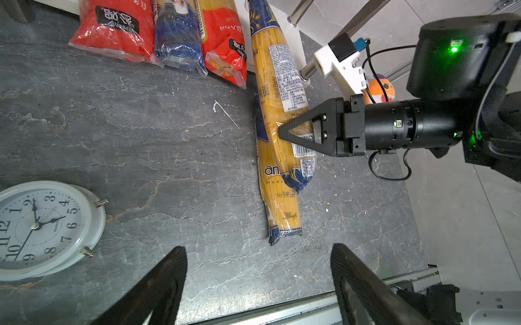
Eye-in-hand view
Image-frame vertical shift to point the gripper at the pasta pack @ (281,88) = Up.
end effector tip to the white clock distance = 220 mm.
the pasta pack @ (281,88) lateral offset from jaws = 33 mm to the right.
